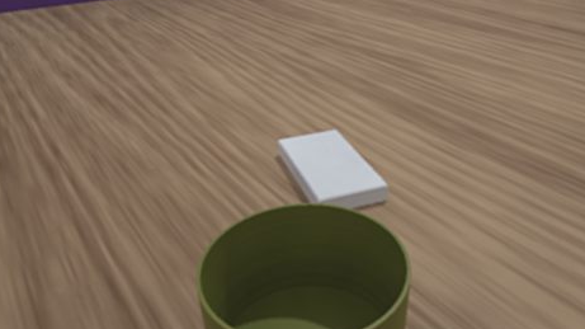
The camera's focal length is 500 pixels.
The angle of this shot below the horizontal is 29°.
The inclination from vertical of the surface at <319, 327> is 90°.
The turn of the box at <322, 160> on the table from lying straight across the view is 72°.
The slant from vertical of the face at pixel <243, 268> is 1°.
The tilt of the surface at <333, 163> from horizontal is 0°.
